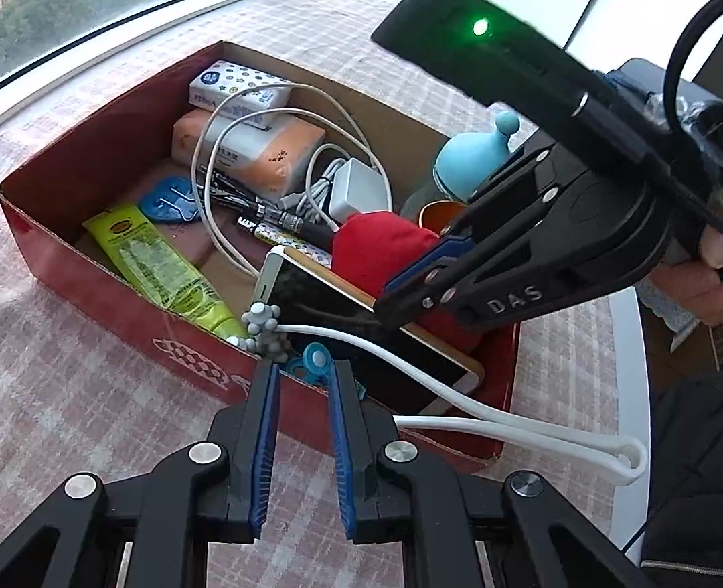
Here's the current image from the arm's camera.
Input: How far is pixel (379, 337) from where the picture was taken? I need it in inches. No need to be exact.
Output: Looks like 9 in.
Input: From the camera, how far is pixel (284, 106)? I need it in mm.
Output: About 324 mm from the camera.
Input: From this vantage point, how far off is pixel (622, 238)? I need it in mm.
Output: It's 95 mm away.
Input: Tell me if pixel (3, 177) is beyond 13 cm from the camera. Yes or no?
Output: Yes.
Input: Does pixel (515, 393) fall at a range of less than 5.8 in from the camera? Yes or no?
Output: No.
